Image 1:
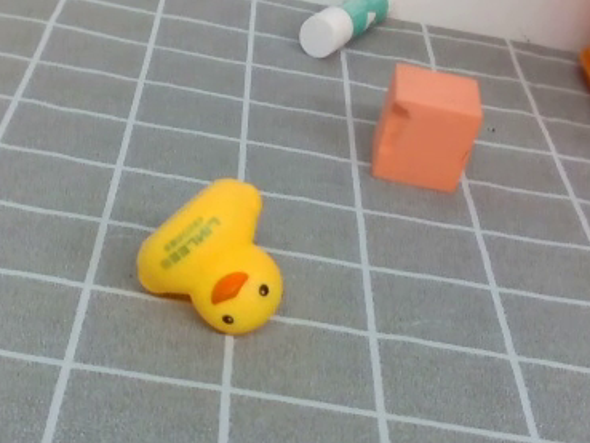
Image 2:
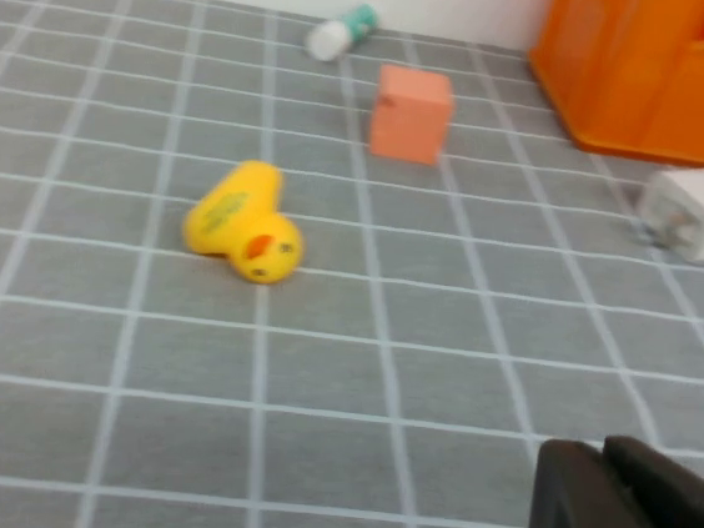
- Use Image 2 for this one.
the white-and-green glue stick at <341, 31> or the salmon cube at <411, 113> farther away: The white-and-green glue stick.
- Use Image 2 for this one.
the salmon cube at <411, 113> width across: 0.039 m.
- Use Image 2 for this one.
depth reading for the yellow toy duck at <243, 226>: 0.288 m.
